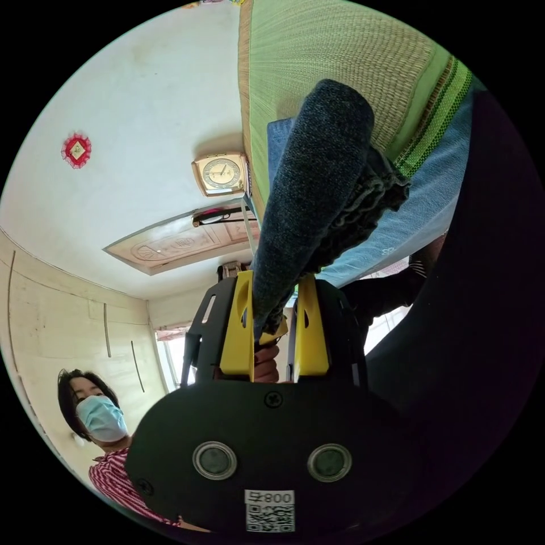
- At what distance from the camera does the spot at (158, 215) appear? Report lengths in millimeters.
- ~1346 millimeters
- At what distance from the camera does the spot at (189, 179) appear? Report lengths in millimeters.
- ~1104 millimeters
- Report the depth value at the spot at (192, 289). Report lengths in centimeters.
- ~356.8 centimeters
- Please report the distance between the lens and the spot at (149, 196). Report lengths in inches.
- ~42.7 inches
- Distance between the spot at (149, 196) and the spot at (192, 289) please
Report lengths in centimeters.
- ~280.6 centimeters
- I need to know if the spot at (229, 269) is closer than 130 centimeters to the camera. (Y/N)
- N
